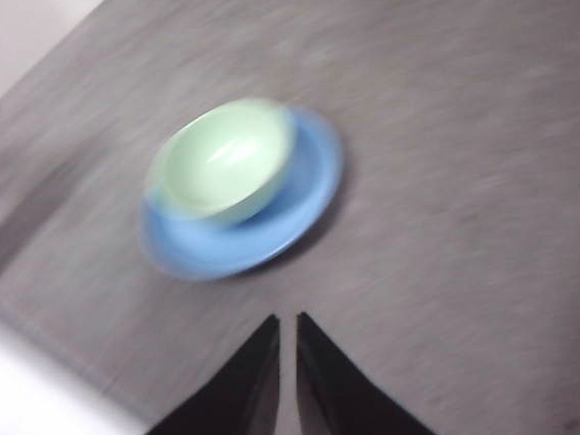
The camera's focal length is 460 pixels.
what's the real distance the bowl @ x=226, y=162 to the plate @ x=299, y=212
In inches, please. 4.2 inches
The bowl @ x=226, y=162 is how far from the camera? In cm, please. 48.6 centimeters
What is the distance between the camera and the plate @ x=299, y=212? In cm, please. 43.4 centimeters
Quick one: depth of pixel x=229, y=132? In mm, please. 481 millimeters
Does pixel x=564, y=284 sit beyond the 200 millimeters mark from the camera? Yes
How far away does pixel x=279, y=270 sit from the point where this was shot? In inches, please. 16.1 inches
